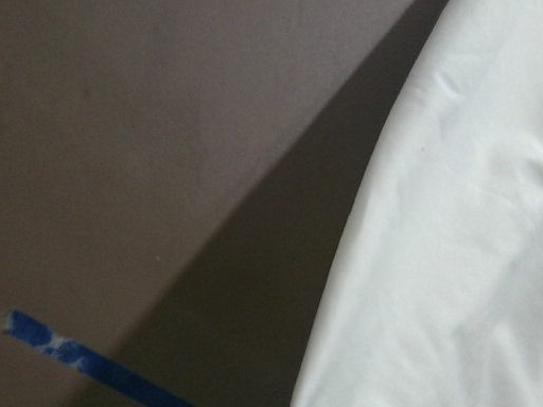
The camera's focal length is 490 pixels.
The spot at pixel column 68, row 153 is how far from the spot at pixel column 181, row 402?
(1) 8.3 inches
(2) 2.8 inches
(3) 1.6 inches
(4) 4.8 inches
4

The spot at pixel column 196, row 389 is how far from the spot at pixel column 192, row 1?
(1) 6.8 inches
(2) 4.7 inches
1

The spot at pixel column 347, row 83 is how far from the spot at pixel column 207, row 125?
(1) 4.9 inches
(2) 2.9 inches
2

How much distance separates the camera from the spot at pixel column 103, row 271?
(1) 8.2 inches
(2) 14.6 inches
1

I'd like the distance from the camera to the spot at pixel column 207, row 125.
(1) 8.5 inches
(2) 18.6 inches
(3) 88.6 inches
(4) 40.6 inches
1

